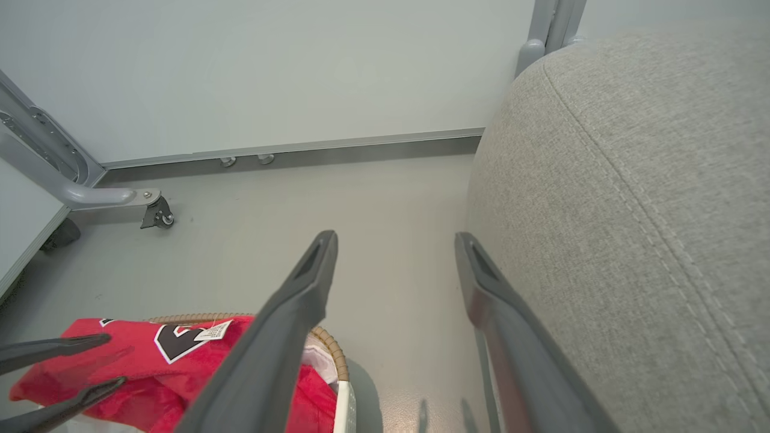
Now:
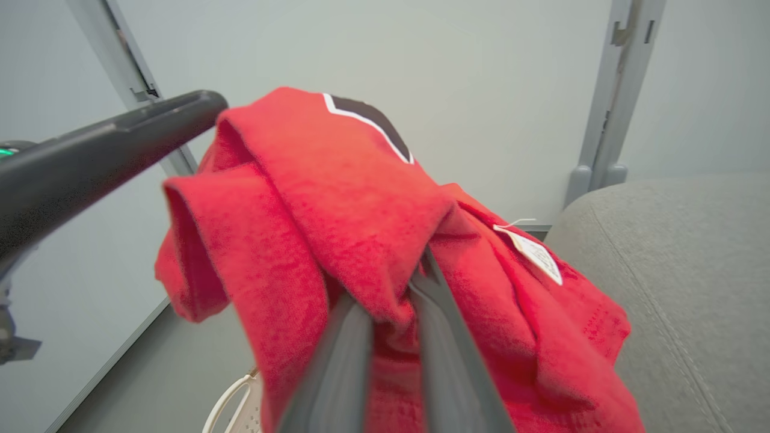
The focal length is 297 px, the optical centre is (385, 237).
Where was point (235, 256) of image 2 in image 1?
moved
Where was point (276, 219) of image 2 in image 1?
moved
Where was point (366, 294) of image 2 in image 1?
moved
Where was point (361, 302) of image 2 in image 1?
moved
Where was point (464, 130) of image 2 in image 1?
out of view
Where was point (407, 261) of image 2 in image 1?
moved
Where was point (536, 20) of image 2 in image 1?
out of view
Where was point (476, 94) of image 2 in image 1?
out of view
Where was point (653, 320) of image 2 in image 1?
[658, 256]
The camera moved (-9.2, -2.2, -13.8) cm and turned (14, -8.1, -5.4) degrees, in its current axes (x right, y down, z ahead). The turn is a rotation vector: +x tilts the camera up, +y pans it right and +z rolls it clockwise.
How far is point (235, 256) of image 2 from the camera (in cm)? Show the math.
Same point in image 1: it moved, so can't triangulate
Depth by eye: about 7.5 cm
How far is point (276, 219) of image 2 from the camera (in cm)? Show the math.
Same point in image 1: it moved, so can't triangulate
Depth by eye: about 8.3 cm
